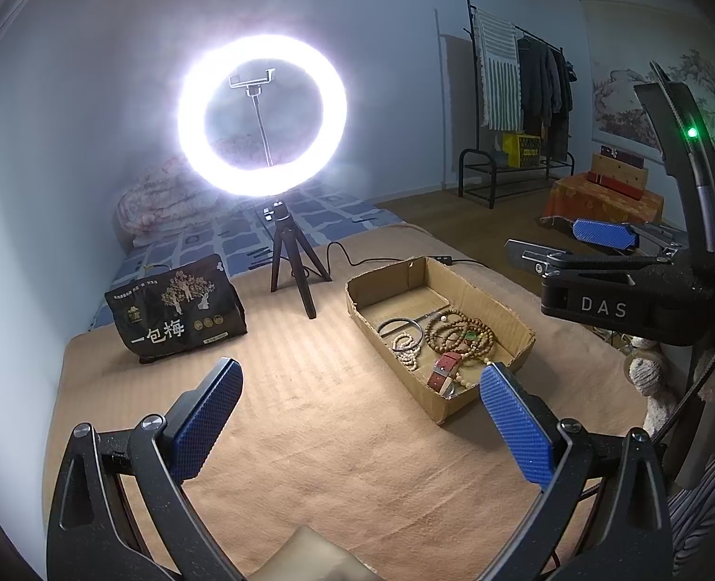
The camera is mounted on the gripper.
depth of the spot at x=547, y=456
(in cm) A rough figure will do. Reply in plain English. Looking through the camera, the spot at x=547, y=456 is about 6 centimetres away.
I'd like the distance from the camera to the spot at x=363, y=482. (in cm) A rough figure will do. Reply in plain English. Measured from the camera, the spot at x=363, y=482 is 26 centimetres away.
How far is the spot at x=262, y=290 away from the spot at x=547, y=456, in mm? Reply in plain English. A string stretched from the spot at x=262, y=290 to the spot at x=547, y=456 would measure 588 millimetres.
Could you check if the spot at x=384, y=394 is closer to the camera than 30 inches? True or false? True.
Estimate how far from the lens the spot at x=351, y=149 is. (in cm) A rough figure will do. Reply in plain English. The spot at x=351, y=149 sits 172 centimetres from the camera.
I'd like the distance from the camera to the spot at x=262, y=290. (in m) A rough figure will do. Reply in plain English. The camera sees the spot at x=262, y=290 at a depth of 0.59 metres.
